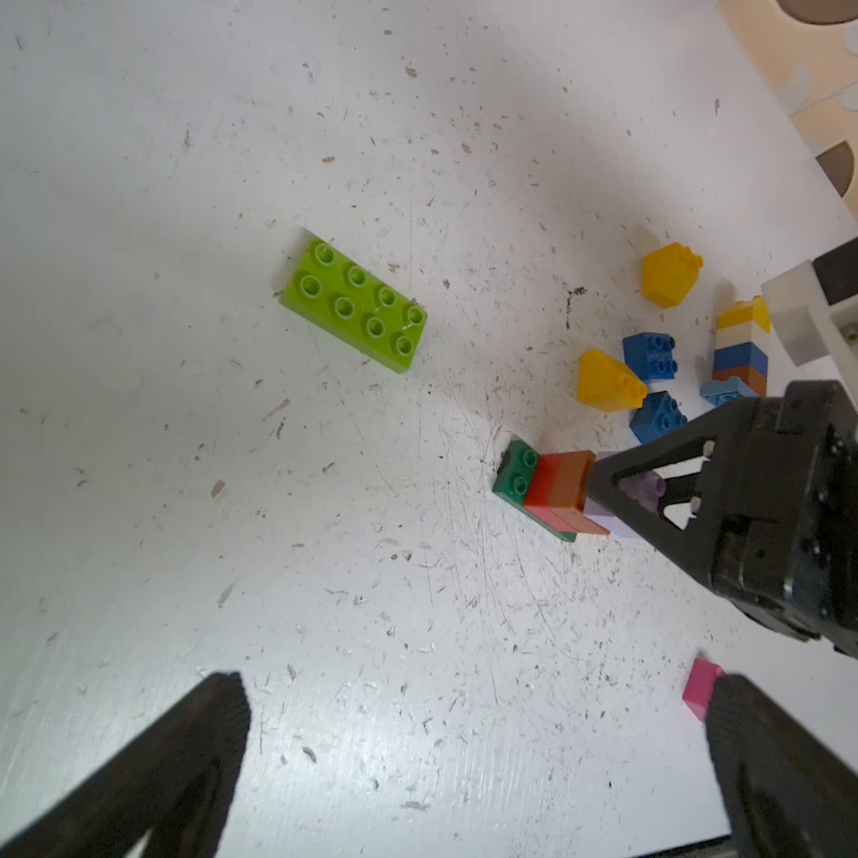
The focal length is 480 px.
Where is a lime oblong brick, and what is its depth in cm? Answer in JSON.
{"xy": [339, 296], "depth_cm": 21.5}
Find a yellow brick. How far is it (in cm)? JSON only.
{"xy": [610, 388], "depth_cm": 30.1}
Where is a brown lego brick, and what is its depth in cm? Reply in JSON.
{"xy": [748, 373], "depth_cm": 39.2}
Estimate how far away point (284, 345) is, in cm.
20.9
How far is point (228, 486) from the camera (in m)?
0.191
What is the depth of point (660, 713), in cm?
33.5
